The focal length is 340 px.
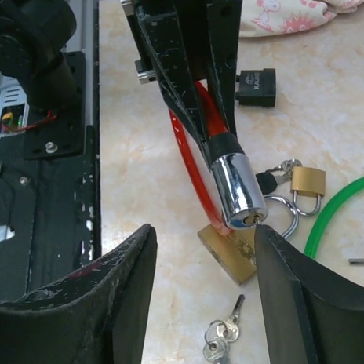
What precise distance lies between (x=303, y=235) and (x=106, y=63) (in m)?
0.381

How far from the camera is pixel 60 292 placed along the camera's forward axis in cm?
7.8

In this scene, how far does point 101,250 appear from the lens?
0.361m

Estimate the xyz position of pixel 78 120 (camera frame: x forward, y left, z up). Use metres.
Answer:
(0.450, 0.130, 0.079)

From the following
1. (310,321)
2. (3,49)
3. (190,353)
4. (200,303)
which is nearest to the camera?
(310,321)

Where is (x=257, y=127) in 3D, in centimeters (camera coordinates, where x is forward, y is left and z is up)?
(42.8, -9.6, 7.0)

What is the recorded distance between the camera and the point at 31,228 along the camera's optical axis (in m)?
0.371

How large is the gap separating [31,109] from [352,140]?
16.39 inches

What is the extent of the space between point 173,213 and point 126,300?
27.6 cm

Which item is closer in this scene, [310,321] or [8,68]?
[310,321]

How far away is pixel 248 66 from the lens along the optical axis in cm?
49.4

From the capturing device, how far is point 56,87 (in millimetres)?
433

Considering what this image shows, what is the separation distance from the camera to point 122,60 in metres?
0.527

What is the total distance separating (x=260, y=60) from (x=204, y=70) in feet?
0.952

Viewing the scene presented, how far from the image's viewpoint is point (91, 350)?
68 mm

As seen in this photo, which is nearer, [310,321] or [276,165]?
[310,321]

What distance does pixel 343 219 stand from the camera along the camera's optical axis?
0.345 metres

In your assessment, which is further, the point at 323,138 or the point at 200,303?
the point at 323,138

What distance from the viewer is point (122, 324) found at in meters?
0.090

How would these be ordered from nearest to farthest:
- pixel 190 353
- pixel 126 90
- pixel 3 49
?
pixel 190 353 < pixel 3 49 < pixel 126 90

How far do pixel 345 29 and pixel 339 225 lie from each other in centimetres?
36.0

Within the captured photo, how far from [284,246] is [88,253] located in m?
0.280

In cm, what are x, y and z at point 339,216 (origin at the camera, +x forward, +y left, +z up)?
(34.7, -16.8, -3.7)
